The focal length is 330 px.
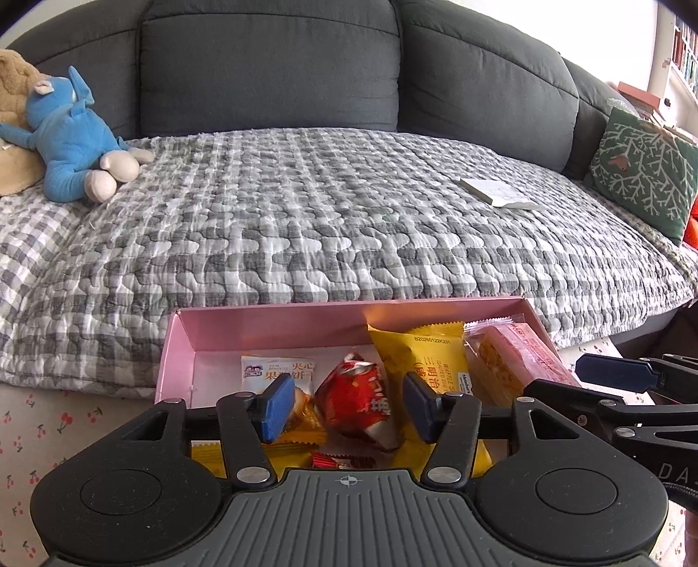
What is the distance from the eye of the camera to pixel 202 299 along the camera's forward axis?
0.220m

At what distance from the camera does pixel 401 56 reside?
597 mm

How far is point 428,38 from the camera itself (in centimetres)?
55.7

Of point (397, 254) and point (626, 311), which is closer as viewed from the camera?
point (397, 254)

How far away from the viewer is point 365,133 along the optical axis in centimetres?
56.5

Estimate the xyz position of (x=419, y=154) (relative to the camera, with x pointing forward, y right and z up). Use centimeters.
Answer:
(49.9, 11.6, 24.6)

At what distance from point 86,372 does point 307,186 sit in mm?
292

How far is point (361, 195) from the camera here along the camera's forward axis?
1.100 feet

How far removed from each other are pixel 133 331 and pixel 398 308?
0.623ft

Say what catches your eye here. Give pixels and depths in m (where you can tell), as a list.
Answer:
- green cushion [641,173]
- checked quilt [304,219]: 0.284 m
- red snack pack [355,401]: 0.170 m
- pink box [244,324]: 0.199 m
- blue plush toy [73,140]
- yellow pack [430,362]: 0.179 m

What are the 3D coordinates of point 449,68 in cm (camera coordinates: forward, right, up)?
(58.4, 22.9, 53.5)

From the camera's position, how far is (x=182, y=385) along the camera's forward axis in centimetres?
17.5

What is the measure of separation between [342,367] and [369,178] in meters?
0.278

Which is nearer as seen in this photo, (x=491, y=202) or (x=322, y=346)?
(x=322, y=346)

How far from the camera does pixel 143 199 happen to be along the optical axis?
1.006 ft

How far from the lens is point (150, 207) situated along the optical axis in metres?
0.289

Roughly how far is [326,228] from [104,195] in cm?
31.1

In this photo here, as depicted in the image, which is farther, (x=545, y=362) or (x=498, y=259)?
(x=498, y=259)
